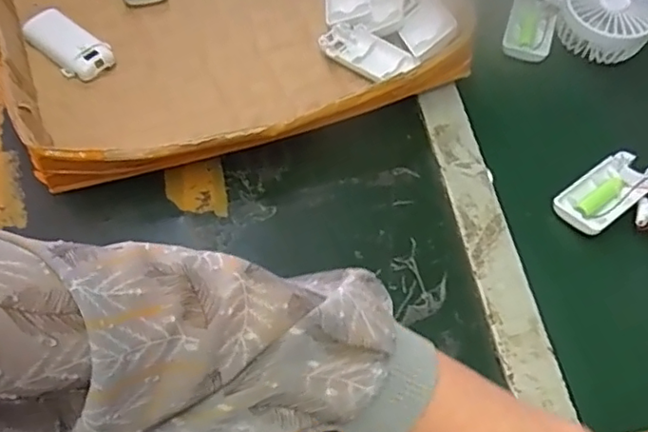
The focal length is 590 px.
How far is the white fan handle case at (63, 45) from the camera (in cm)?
56.8
